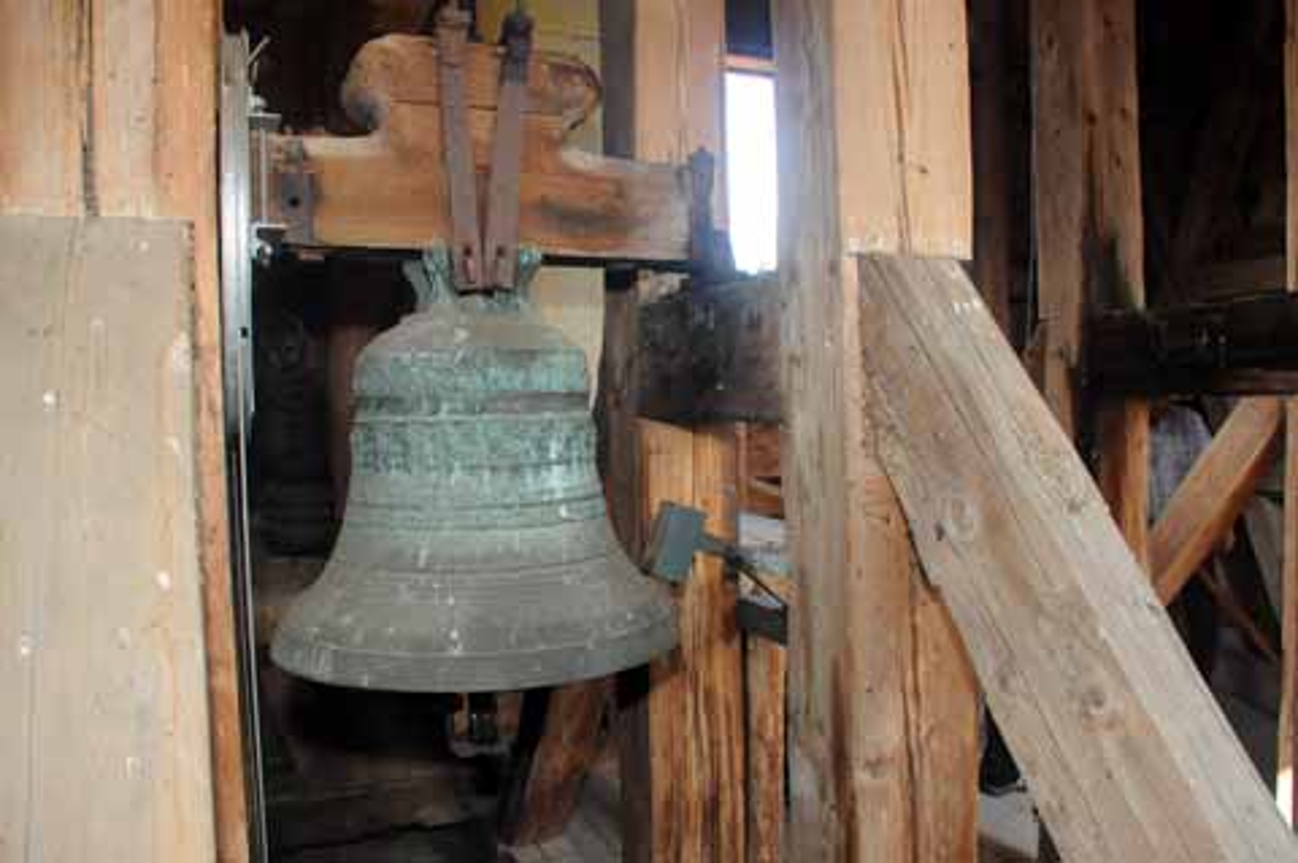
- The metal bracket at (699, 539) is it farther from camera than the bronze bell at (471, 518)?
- yes
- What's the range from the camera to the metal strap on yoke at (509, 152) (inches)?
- 119.8 inches
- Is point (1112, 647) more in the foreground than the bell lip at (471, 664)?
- yes
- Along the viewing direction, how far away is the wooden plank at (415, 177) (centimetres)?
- 308.0 centimetres
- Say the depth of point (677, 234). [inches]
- 132.0 inches
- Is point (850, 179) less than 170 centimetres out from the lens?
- no
